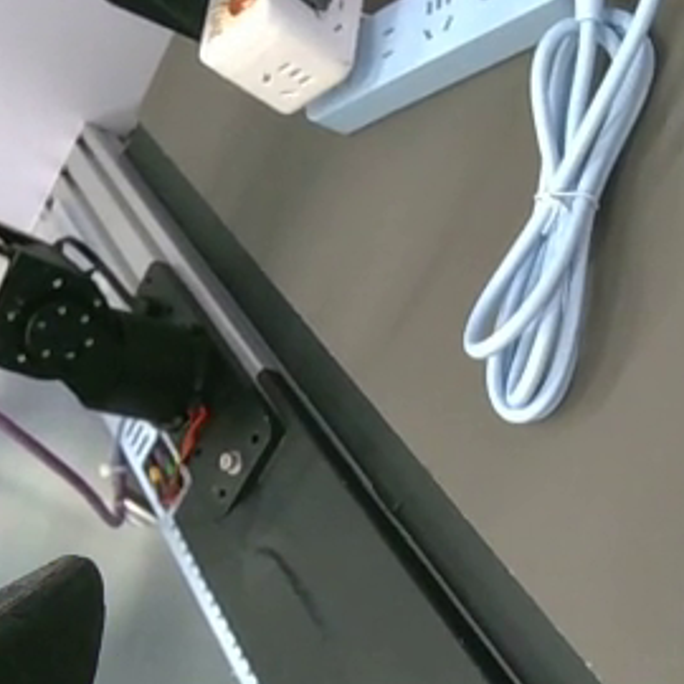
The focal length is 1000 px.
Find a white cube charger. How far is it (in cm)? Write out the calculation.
Pixel: (285, 51)
Edges: (206, 23), (356, 48)
Span in the image = √((356 - 206)² + (48 - 23)²) = 152 px
Actual span ≈ 7.5 cm
Depth = focal length · actual span / span in the image = 1000 · 7.5 / 152 = 49.3 cm
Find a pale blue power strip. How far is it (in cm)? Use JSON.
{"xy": [487, 8], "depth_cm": 45.3}
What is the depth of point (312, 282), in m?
0.558
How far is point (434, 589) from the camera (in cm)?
45.8
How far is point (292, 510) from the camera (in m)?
0.531
